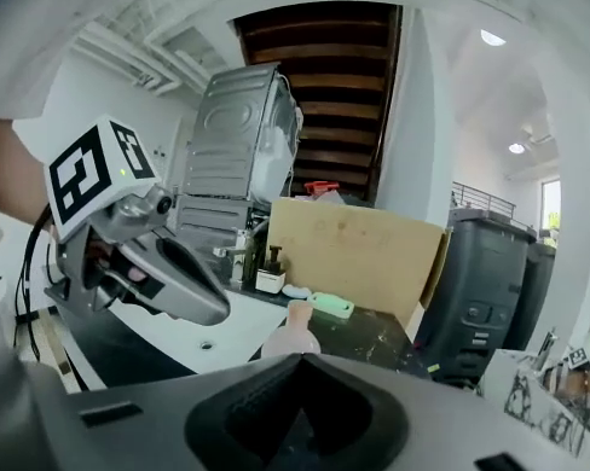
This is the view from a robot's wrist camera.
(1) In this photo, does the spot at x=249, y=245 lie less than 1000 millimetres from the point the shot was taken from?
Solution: Yes
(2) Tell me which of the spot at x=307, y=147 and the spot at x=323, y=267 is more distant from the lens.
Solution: The spot at x=307, y=147
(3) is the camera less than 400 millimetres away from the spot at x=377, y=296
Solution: No
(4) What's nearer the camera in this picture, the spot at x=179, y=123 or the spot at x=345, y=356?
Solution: The spot at x=345, y=356
